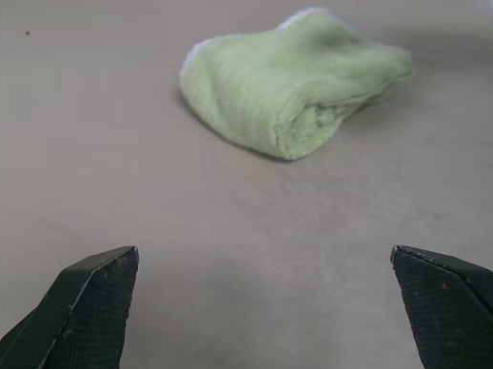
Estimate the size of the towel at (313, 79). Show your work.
Actual size ≈ 15.8 cm
Edges: (199, 115), (406, 51)
Apparent size = √((406 - 199)² + (115 - 51)²) = 217 px
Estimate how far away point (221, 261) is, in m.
0.191
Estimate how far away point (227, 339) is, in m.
0.162
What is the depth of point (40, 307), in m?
0.067
